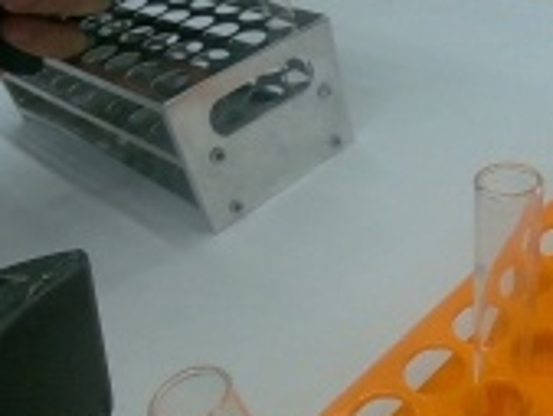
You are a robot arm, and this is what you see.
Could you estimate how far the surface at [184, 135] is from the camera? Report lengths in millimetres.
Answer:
The surface at [184, 135] sits about 344 mm away.
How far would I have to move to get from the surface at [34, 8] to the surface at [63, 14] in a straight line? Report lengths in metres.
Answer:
I get 0.013 m.
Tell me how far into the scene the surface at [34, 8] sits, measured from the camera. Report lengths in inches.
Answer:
Somewhere near 14.3 in.
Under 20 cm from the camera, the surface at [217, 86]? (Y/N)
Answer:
N
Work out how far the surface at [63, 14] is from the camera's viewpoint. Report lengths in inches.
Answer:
Estimated at 14.6 in.
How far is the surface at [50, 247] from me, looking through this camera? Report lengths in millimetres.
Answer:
That's 402 mm.
